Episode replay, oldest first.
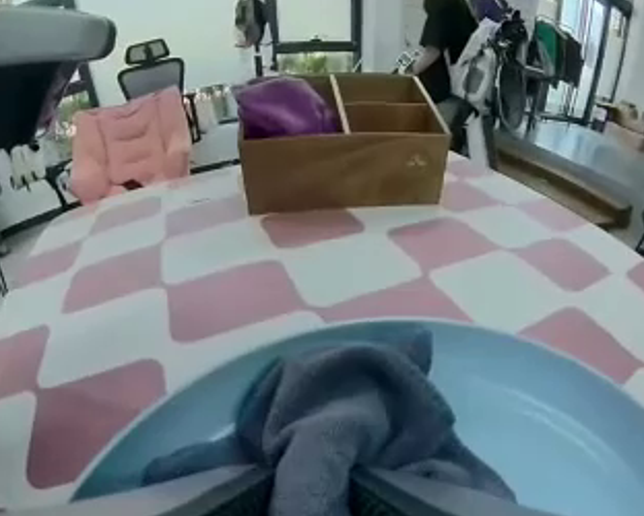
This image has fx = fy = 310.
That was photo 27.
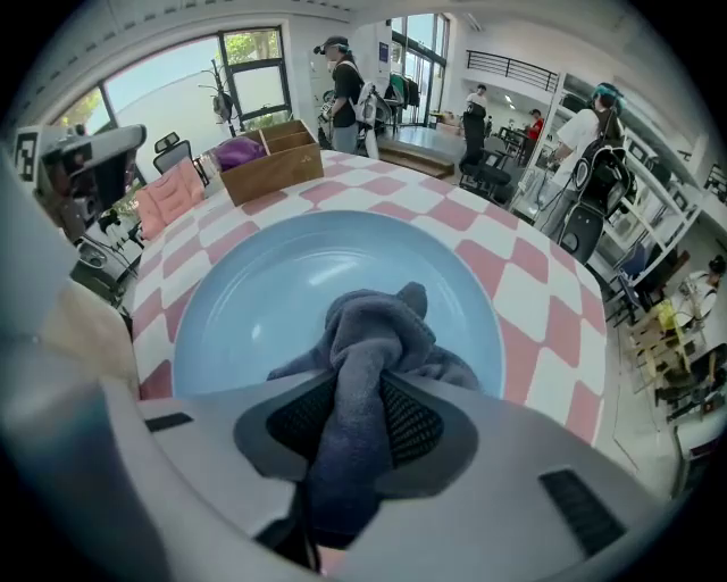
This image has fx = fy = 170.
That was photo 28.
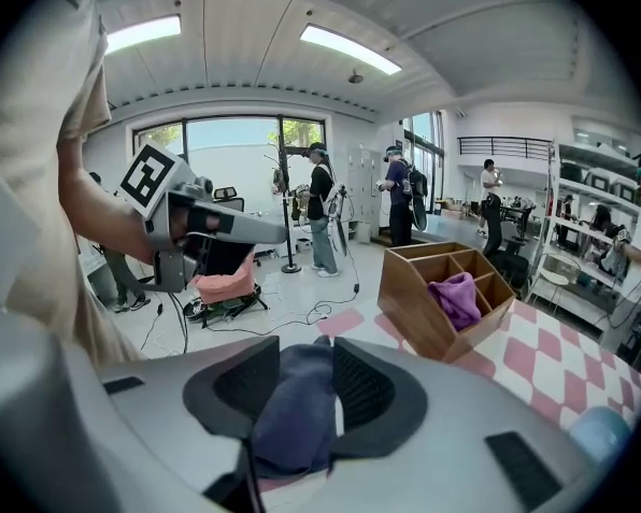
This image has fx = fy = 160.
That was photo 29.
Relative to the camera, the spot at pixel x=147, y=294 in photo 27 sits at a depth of 21 cm.
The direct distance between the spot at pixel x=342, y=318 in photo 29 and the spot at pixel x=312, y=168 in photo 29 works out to 339 cm.
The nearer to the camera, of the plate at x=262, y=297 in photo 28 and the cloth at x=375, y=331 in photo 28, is the cloth.
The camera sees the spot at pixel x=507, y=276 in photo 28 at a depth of 17 cm.
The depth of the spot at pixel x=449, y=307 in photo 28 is 14 cm.
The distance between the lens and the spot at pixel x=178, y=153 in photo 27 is 147 cm.
